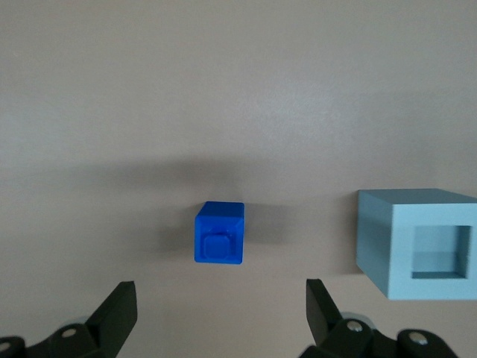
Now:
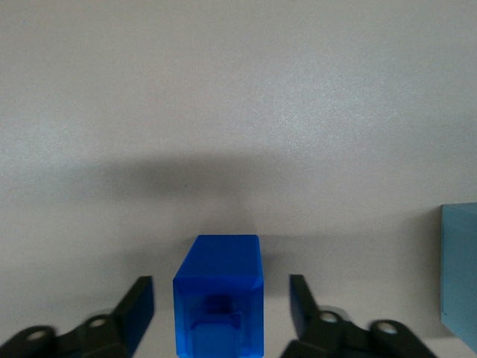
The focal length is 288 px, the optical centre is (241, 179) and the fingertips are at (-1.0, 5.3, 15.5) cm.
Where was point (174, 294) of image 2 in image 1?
[195, 223]
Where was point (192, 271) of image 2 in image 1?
[206, 214]
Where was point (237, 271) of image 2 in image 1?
[229, 214]
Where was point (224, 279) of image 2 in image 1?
[222, 217]
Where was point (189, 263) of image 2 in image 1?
[203, 211]
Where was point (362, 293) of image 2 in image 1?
[306, 243]
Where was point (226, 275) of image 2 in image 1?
[223, 216]
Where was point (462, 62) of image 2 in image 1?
[374, 103]
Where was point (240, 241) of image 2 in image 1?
[232, 204]
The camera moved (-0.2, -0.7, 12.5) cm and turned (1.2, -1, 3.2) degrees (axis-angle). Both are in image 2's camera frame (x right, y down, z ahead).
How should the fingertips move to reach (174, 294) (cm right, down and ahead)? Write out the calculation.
In image 1: (195, 223)
Lens distortion: small
Corrected for the turn = (195, 223) rotated by (-1.2, 1, -3.2) degrees = (203, 231)
Disparity in y = 231 - 294 = -63 px
Pixels from centre = 231 - 179 = 52 px
Depth = (focal length * move down - pixels from centre * move ahead) / disparity = (288 * (-0.7) - 52 * 12.5) / (-63) = (-201.6 - 650) / (-63) = -851.6 / (-63) = 13.5 cm
Right of the camera = (x - centre x) * depth / focal length = (174 - 241) * 13.5 / 288 = -3.1 cm
Down from the camera = (y - centre y) * depth / focal length = (294 - 179) * 13.5 / 288 = 5.4 cm
From the fingertips = (right, down, depth) - fingertips = (-3.1, 5.4, 13.5) - (-1.0, 5.3, 15.5) = (-2.1, 0.1, -2.0) cm
Would the fingertips close on that exact spot? maybe
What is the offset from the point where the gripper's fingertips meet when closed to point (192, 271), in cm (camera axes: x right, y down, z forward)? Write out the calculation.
In image 1: (206, 214)
Lens distortion: small
Corrected for the turn = (206, 214) rotated by (-1.2, 1, -3.2) degrees = (213, 222)
Disparity in y = 222 - 271 = -49 px
Pixels from centre = 222 - 179 = 43 px
Depth = (focal length * move down - pixels from centre * move ahead) / disparity = (288 * (-0.7) - 43 * 12.5) / (-49) = (-201.6 - 537.5) / (-49) = -739.1 / (-49) = 15.1 cm
Right of the camera = (x - centre x) * depth / focal length = (192 - 241) * 15.1 / 288 = -2.6 cm
Down from the camera = (y - centre y) * depth / focal length = (271 - 179) * 15.1 / 288 = 4.8 cm
From the fingertips = (right, down, depth) - fingertips = (-2.6, 4.8, 15.1) - (-1.0, 5.3, 15.5) = (-1.6, -0.5, -0.4) cm
Would the fingertips close on that exact spot? yes
